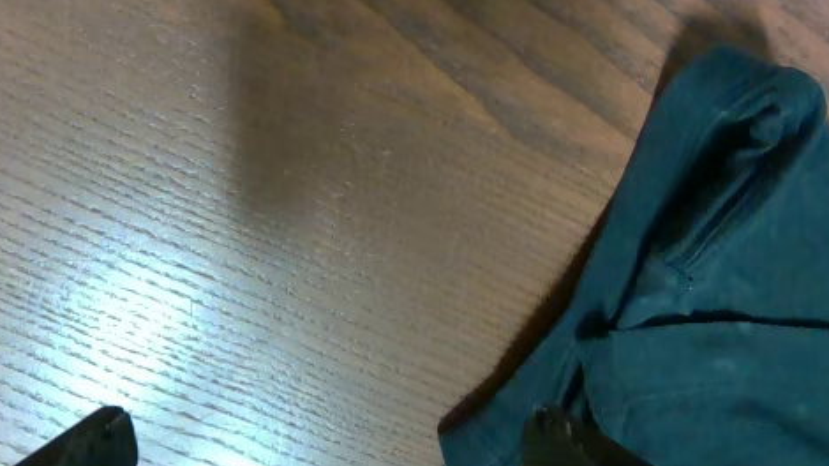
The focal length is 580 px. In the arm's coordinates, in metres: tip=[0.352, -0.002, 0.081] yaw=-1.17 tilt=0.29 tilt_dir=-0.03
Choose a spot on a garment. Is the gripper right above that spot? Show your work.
Garment: pixel (711, 352)
Where the gripper would land: (291, 283)
Gap right in the picture ≈ 0.152 m
Gap up in the picture ≈ -0.029 m
Picture right, in the arm's axes = (cos(yaw), sin(yaw)) = (cos(-1.17), sin(-1.17)) = (0.390, -0.921)
Picture up, in the arm's axes = (-sin(yaw), cos(yaw)) = (0.921, 0.390)
Move = gap right * picture right + gap up * picture up = 0.152 * (0.390, -0.921) + (-0.029) * (0.921, 0.390) = (0.033, -0.151) m
Goal = tip + move = (0.352, -0.002) + (0.033, -0.151) = (0.385, -0.153) m
Distance to move = sqrt(0.033^2 + (-0.151)^2) = 0.155 m
Lined up (within 0.02 m)? 0.155 >= 0.02, so no
